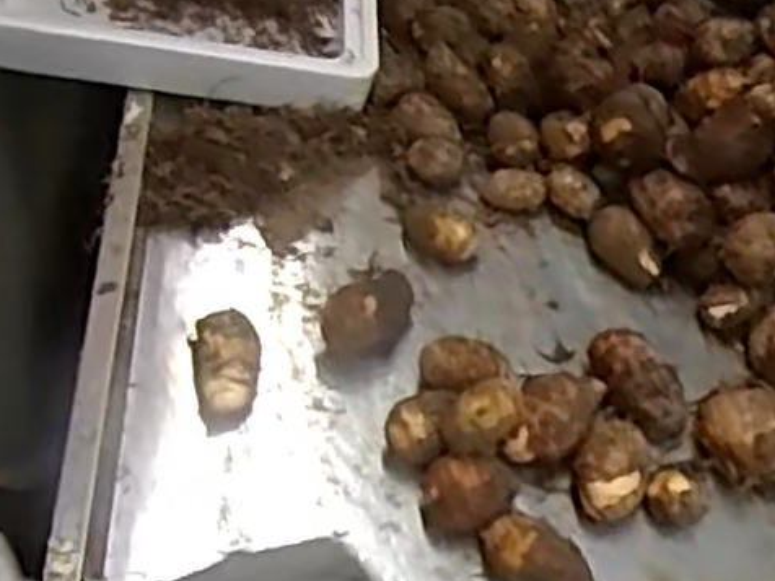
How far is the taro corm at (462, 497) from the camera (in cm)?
64.0
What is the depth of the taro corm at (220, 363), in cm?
69.3
